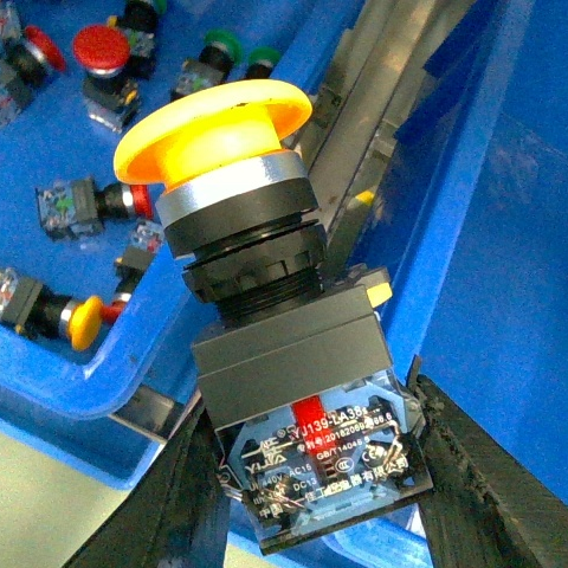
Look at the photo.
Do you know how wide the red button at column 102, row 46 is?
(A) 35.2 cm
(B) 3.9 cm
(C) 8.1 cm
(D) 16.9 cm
B

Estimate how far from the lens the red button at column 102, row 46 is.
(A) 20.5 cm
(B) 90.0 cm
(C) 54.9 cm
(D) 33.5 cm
D

